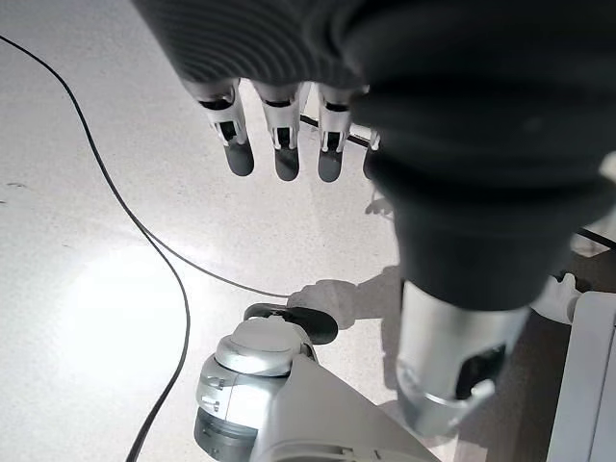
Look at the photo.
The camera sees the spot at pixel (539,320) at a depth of 27.1 in.
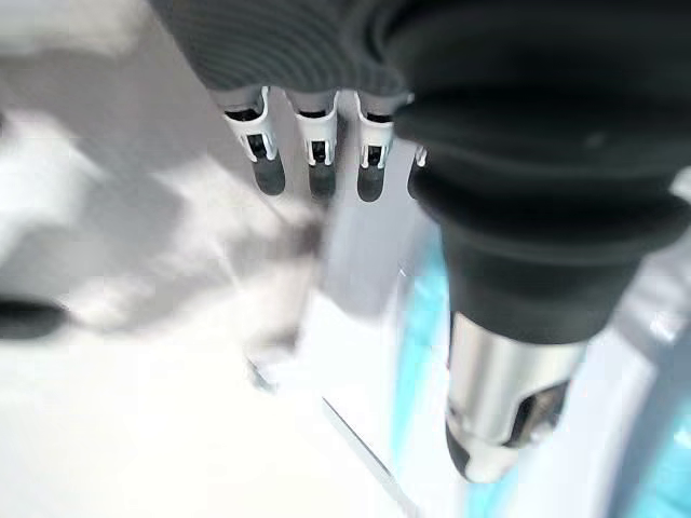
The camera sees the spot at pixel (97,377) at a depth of 22.9 in.
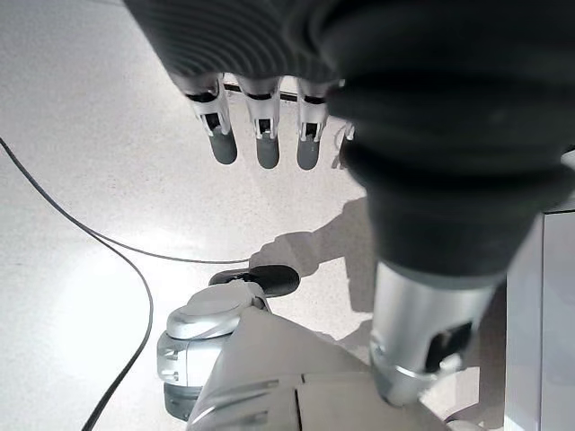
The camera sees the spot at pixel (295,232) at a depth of 25.6 in.
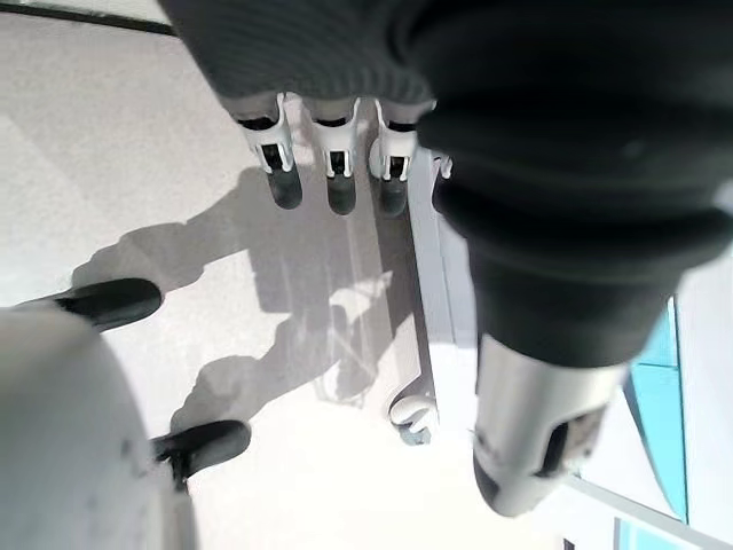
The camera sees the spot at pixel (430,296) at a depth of 26.0 in.
